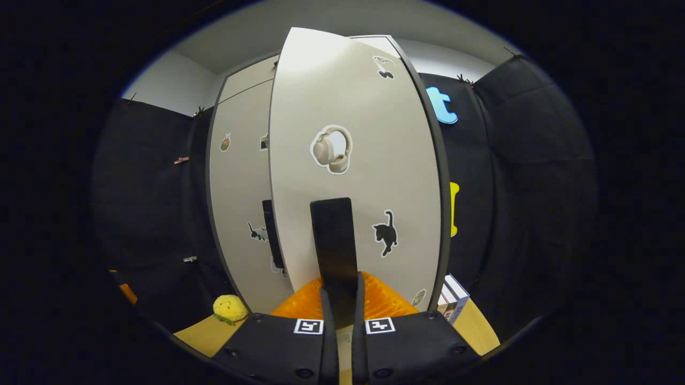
1. How far off is the spot at pixel <453, 138> from whoever took this picture, in m? A rough figure will do. Number only.
0.70
2. What distance is there between the spot at pixel <453, 138> and the spot at pixel <456, 262>, in m? A rough figure will do. Number only.
0.76
3. Work out how far the spot at pixel <487, 151> is from the camera's viewpoint. Give it in m. A rough figure will do. Number only.
0.67
